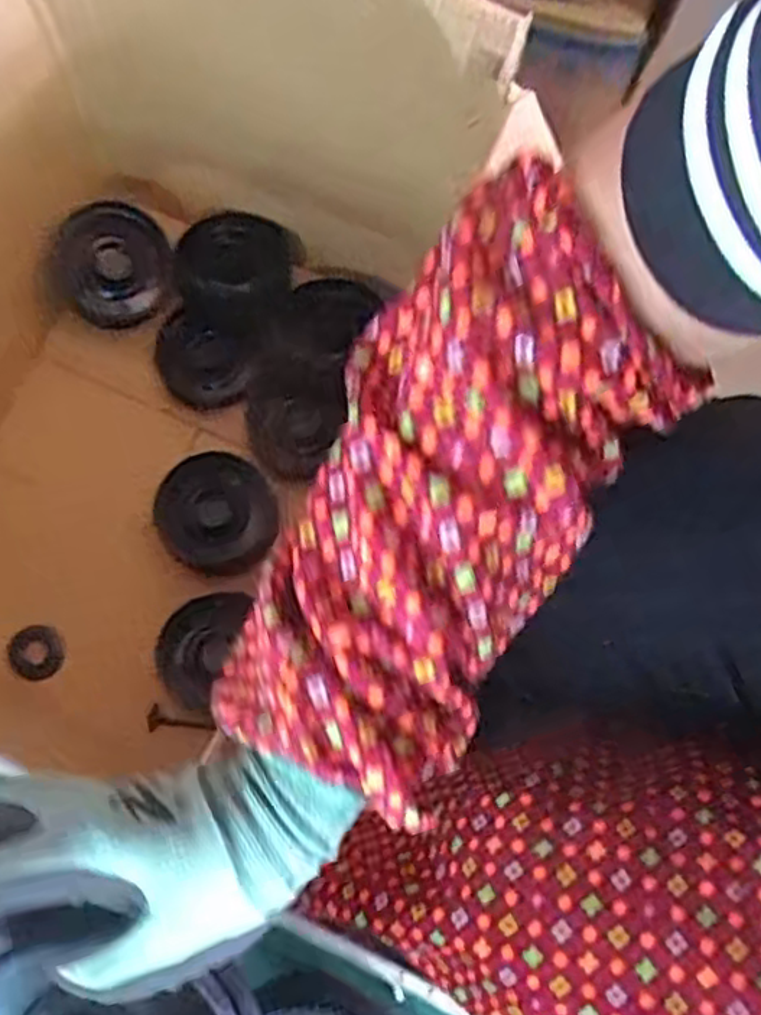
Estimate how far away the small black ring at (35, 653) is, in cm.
90.6
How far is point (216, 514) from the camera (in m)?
0.87
